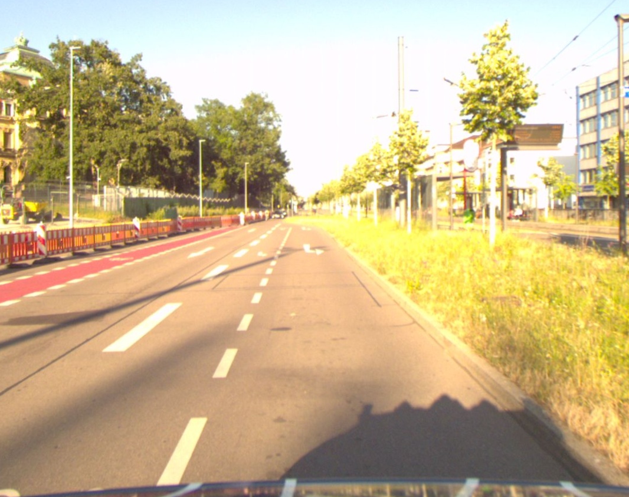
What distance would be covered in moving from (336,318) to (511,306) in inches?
105

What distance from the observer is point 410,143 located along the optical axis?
22343 millimetres

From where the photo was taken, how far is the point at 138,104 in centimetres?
7489

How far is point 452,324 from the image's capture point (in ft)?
22.9

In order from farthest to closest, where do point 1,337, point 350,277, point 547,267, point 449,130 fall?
point 449,130 > point 350,277 > point 547,267 > point 1,337

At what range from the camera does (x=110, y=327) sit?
7945 mm

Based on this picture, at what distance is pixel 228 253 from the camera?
795 inches

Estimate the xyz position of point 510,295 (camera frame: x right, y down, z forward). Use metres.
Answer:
(3.08, 0.73, 8.76)

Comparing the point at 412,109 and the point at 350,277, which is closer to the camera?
the point at 350,277

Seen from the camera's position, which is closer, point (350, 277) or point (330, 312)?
point (330, 312)

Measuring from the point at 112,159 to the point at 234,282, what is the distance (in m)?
53.5

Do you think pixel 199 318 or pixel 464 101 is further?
pixel 464 101

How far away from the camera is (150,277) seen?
13.6 metres

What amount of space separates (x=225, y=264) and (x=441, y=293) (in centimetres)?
836

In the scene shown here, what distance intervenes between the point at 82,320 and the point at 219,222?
1641 inches

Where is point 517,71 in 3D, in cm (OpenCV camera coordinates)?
(460, -405, 1224)

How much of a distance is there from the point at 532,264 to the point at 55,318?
9.23 meters

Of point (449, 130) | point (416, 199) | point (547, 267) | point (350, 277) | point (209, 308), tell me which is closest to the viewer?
point (209, 308)

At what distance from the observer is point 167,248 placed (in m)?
23.8

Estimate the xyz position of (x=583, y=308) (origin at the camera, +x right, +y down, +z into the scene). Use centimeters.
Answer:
(362, 79, 754)

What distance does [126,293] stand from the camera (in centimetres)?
1118

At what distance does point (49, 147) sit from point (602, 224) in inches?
2606

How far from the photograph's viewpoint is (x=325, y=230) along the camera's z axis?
34.9 metres
